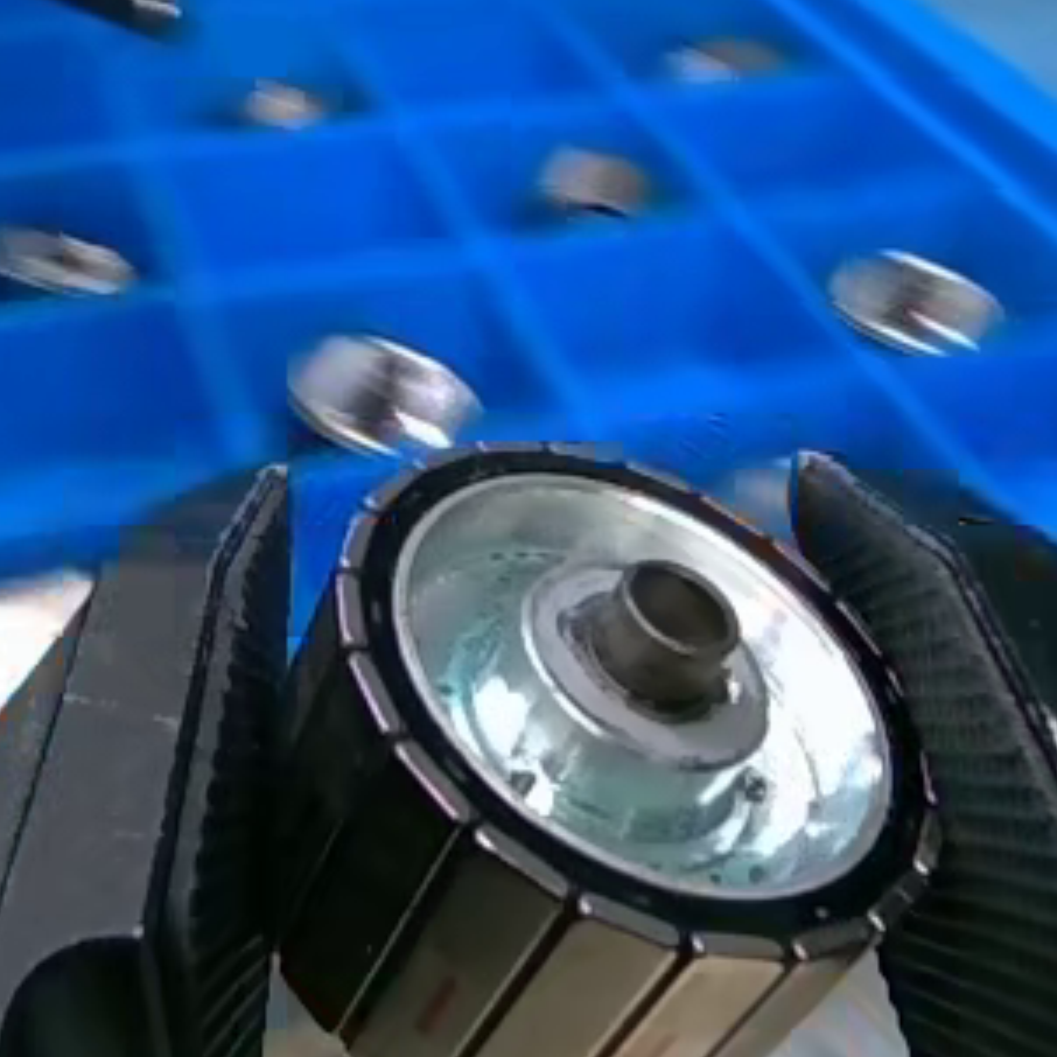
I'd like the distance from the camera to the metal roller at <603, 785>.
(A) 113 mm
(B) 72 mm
(B)
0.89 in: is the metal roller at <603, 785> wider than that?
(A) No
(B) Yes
(B)
